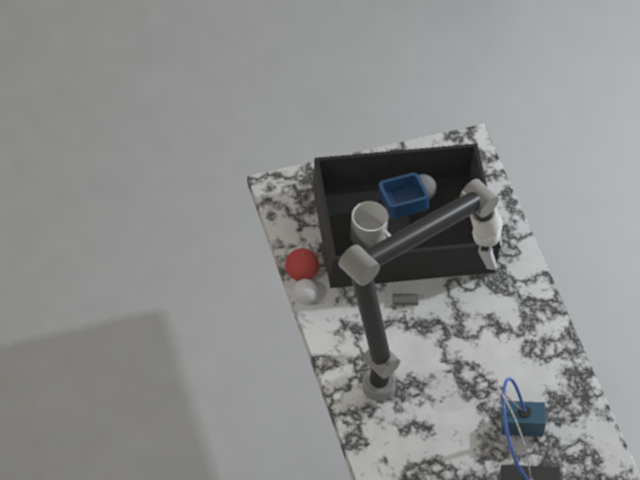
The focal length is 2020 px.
depth reading for the block seen at <405, 299>:
4.77 metres.
depth reading for the mug seen at <369, 224>:
4.90 metres.
the ball seen at <305, 291> depth:
4.72 metres.
the point at <509, 412>/the point at <88, 399> closer to camera:
The point at <509, 412>.
